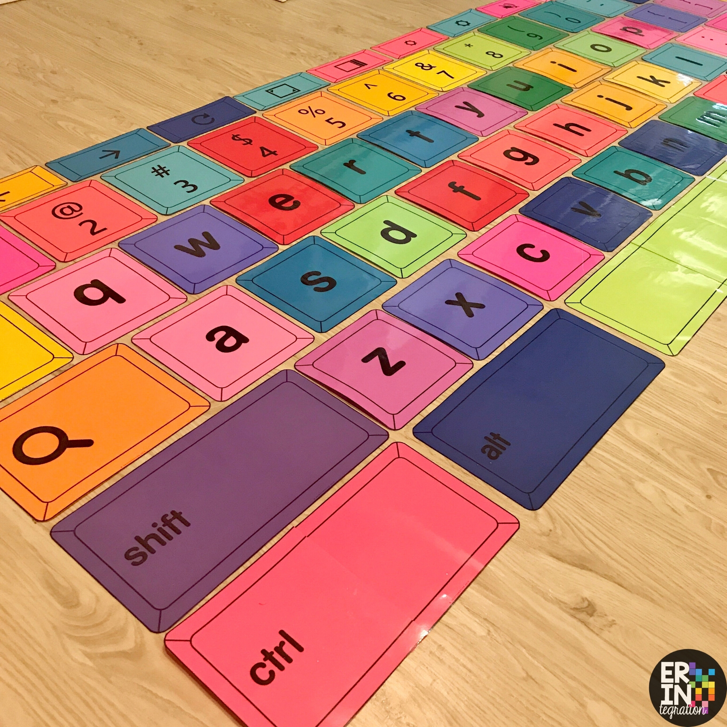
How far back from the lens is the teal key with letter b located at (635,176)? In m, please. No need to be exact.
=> About 2.1 metres.
